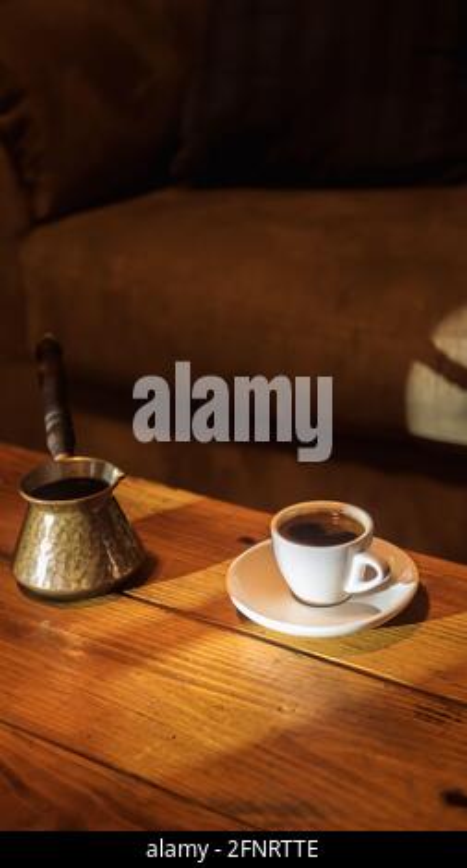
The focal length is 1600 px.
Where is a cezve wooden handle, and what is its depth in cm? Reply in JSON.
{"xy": [54, 397], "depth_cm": 107.9}
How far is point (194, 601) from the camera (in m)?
1.059
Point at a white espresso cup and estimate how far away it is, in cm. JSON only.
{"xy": [327, 558], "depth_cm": 100.6}
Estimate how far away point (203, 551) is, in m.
1.120
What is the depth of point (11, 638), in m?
1.026
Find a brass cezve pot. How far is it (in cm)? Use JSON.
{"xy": [71, 521], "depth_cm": 104.6}
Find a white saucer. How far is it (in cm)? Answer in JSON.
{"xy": [316, 619], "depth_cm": 101.5}
